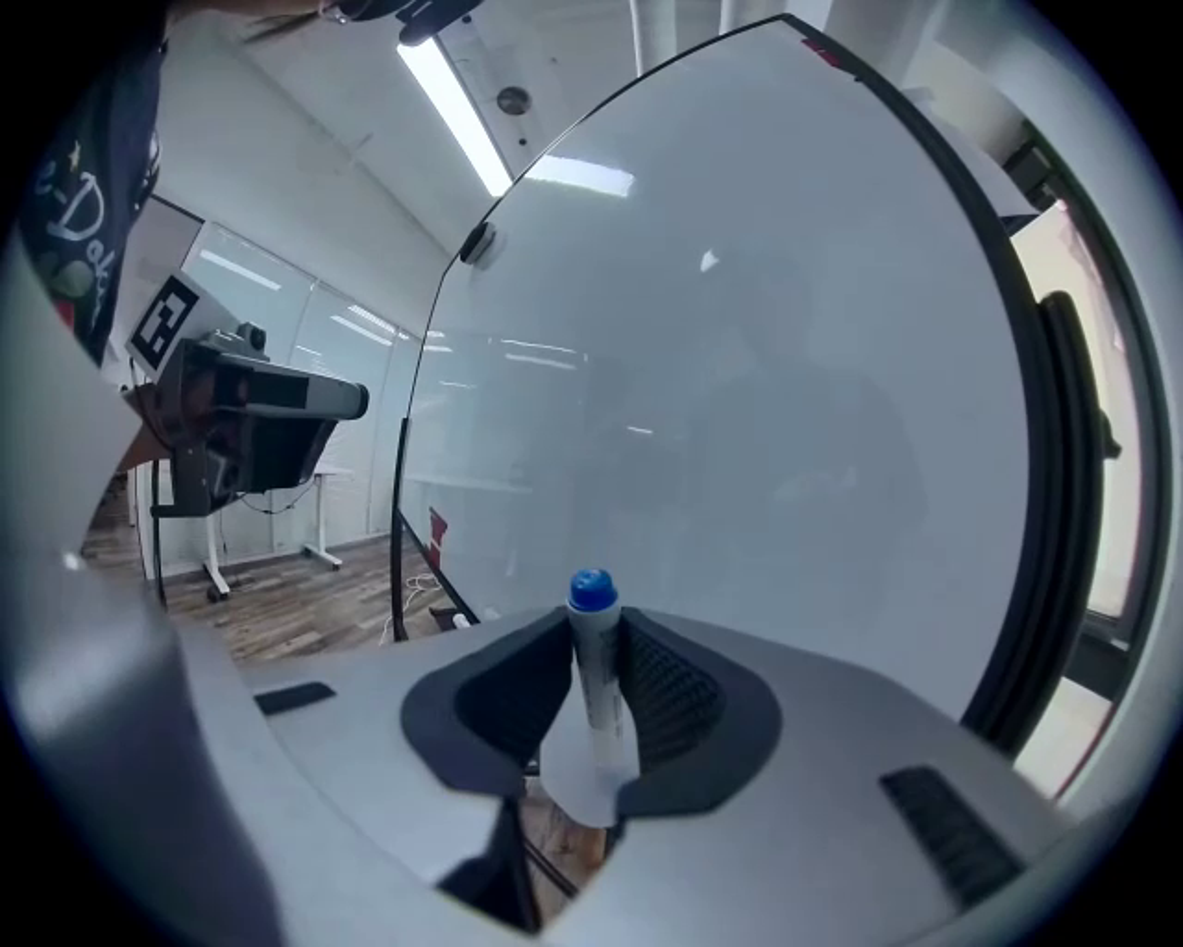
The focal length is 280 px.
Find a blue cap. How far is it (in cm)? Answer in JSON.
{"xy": [594, 592], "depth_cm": 9.4}
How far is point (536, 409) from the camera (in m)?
0.276
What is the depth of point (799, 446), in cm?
11.3
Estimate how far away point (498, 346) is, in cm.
36.5
